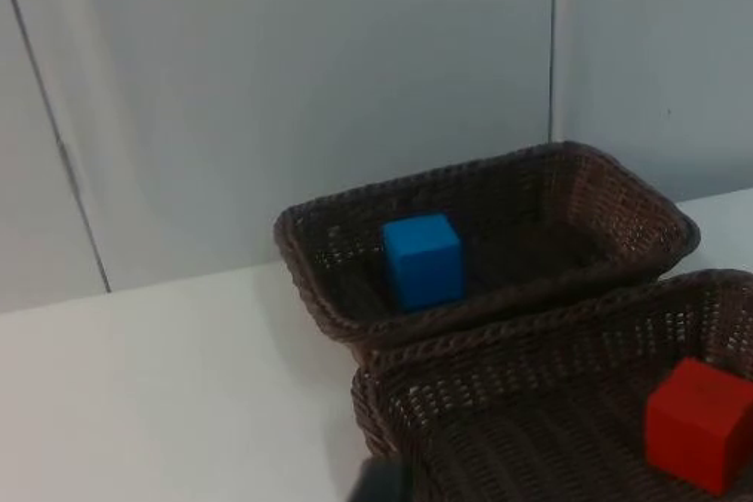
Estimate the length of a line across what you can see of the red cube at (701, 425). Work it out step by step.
True span ≈ 6.7 cm
Endpoints: (678, 476), (726, 373)
Span in pixels = √((726 − 678)² + (476 − 373)²) = 114 px
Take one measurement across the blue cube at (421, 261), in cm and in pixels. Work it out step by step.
True span ≈ 5.4 cm
Endpoints: (390, 268), (461, 253)
Span in pixels = √((461 − 390)² + (268 − 253)²) = 73 px
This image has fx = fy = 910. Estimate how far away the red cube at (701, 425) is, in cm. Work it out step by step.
Depth = focal length × true span / span in pixels = 910 × 6.7 / 114 = 53.5 cm
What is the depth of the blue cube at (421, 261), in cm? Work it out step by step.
Depth = focal length × true span / span in pixels = 910 × 5.4 / 73 = 67.3 cm
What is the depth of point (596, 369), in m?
0.622
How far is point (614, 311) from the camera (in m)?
0.614
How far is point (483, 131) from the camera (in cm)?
78.0
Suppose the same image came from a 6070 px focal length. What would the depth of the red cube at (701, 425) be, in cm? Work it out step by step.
Depth = focal length × true span / span in pixels = 6070 × 6.7 / 114 = 356.7 cm
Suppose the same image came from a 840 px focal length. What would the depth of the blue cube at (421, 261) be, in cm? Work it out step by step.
Depth = focal length × true span / span in pixels = 840 × 5.4 / 73 = 62.1 cm
